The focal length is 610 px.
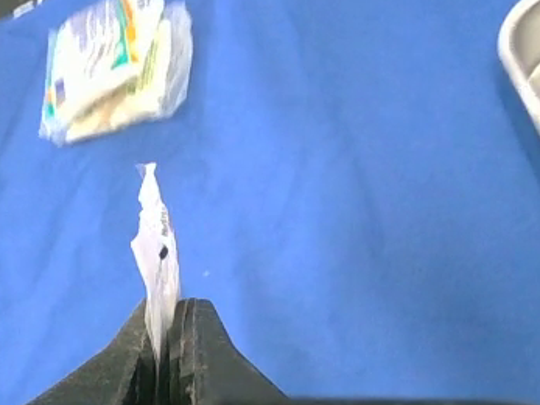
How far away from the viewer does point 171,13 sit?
1.417 feet

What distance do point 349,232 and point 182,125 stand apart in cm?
14.0

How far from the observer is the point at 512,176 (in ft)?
1.019

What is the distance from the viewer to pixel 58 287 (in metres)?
0.390

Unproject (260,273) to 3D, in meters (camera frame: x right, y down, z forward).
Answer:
(-0.006, 0.039, 0.340)

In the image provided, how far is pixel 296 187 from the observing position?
1.157 feet

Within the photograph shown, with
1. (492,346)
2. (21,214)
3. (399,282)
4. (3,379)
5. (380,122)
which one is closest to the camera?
(492,346)

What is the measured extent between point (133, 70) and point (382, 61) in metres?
0.147

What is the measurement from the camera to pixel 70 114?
402mm

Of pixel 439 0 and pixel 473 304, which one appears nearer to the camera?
pixel 473 304

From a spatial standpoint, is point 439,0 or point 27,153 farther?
point 27,153

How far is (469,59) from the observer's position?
1.130ft

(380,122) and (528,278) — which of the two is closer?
(528,278)

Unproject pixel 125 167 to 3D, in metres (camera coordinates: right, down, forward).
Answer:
(-0.098, -0.024, 0.408)

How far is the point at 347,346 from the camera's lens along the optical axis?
0.306m

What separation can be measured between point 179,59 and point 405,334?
22.4cm

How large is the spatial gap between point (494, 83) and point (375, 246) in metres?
0.105

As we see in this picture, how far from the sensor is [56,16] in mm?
507

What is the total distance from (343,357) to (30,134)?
0.978 feet

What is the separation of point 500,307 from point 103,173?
0.857ft

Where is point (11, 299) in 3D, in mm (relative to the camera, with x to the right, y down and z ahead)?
(-176, 66, 399)

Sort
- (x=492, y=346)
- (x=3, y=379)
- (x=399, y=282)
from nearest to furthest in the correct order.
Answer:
(x=492, y=346) < (x=399, y=282) < (x=3, y=379)

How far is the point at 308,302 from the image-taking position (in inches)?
12.70
